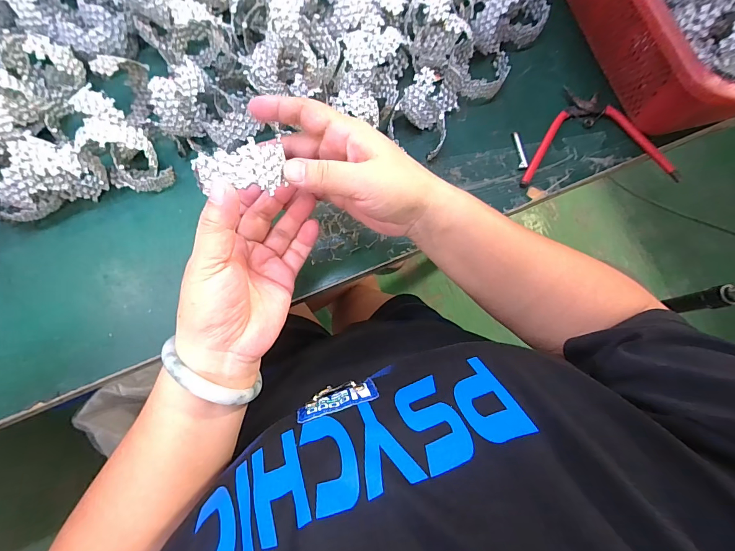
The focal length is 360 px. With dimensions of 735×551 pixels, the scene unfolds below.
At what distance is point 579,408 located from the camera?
7.35 inches

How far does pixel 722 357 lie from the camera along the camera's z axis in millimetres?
208

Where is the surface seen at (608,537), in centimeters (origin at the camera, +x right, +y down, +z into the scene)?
(9.3, 10.1, 14.0)

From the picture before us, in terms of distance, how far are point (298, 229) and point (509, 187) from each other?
0.226 metres

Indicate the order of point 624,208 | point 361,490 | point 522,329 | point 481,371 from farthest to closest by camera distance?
point 624,208
point 522,329
point 481,371
point 361,490

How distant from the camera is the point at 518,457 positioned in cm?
17.4

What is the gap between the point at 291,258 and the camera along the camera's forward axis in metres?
0.278

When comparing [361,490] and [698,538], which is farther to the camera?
[361,490]

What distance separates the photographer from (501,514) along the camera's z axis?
0.158 m

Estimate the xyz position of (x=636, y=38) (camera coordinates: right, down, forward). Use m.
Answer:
(0.251, -0.222, 0.339)

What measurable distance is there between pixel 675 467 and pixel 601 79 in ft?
1.324

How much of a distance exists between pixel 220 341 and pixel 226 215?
7.6cm

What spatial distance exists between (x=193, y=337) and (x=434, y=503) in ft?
0.521

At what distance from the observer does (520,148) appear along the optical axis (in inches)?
14.85

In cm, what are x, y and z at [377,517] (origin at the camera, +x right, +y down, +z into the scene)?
(0.5, 11.4, 17.0)

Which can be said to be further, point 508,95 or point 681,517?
point 508,95

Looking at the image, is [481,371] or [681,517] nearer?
[681,517]

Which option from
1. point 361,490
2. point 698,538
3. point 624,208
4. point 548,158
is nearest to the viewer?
point 698,538

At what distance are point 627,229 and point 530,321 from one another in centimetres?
108.7

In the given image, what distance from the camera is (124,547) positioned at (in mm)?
220

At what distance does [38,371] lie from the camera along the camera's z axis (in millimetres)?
309

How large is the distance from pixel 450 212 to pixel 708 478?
0.184 m

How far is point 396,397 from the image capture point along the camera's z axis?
0.222 metres
